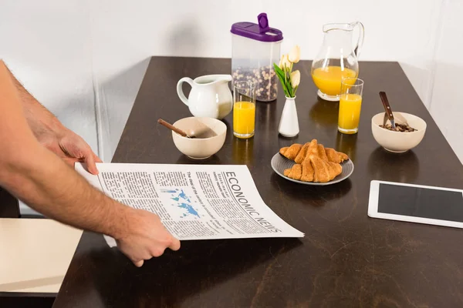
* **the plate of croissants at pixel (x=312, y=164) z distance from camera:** 1.933 metres
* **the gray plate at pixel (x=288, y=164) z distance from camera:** 1.991 metres
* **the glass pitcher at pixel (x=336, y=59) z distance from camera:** 2.369 metres
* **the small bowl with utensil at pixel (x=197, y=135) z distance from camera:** 2.105 metres
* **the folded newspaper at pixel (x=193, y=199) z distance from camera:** 1.836 metres
